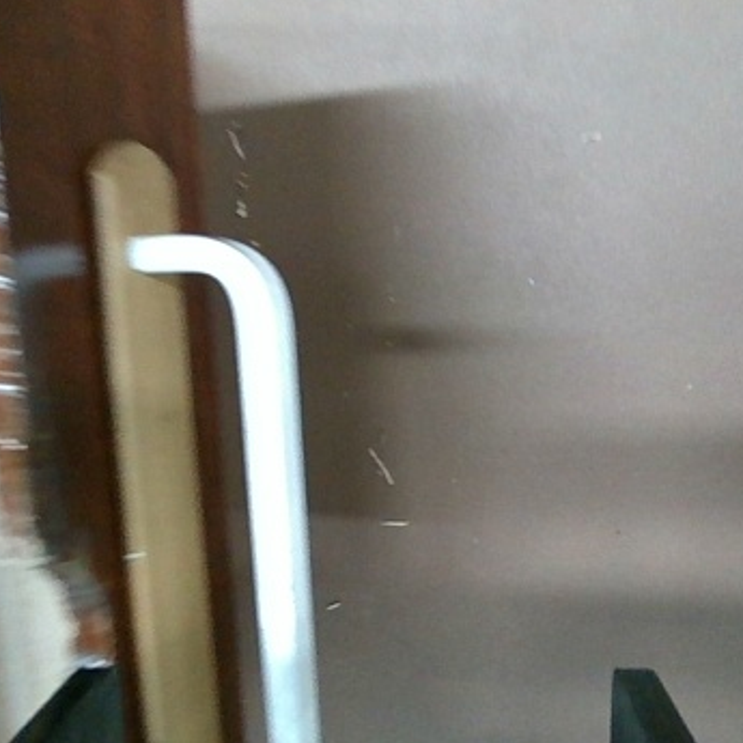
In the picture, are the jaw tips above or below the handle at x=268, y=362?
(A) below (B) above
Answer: (A)
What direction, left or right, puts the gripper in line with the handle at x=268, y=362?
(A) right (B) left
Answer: (B)
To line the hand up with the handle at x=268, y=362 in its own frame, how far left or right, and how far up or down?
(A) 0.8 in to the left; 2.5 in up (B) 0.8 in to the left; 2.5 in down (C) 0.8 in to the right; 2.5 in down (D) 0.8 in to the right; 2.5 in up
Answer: (A)
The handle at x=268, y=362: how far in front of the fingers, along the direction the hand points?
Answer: 0.7 in
